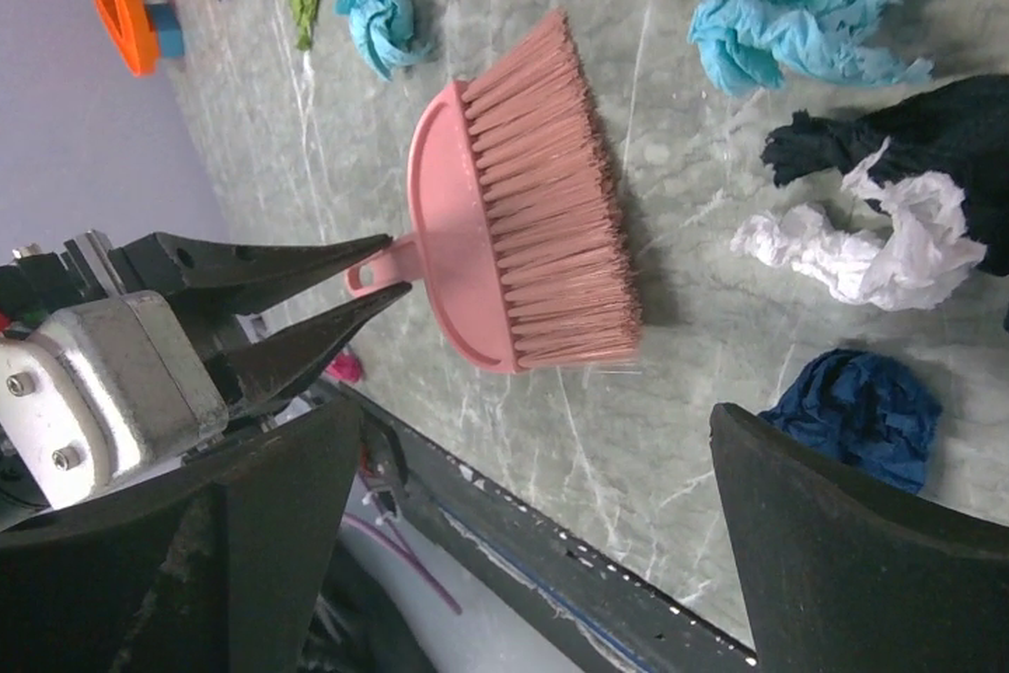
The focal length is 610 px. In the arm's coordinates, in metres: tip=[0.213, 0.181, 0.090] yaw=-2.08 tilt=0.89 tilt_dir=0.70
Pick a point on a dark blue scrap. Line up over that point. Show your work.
Dark blue scrap: at (856, 410)
Where the gripper would land: (732, 300)
Error right in the picture ≈ 0.049 m
Error up in the picture ≈ -0.008 m
Picture right, in the arm's axes = (cos(yaw), sin(yaw)) = (cos(-2.08), sin(-2.08)) = (-0.487, -0.873)
Picture up, in the arm's axes = (-sin(yaw), cos(yaw)) = (0.873, -0.487)
Move = error right × picture right + error up × picture up = 0.049 × (-0.487, -0.873) + (-0.008) × (0.873, -0.487) = (-0.031, -0.039) m
Target = tip + move = (0.213, 0.181) + (-0.031, -0.039) = (0.182, 0.142) m
Length of the move = √((-0.031)² + (-0.039)²) = 0.050 m
Lined up before the move (within 0.02 m)? 0.050 ≥ 0.02, so no
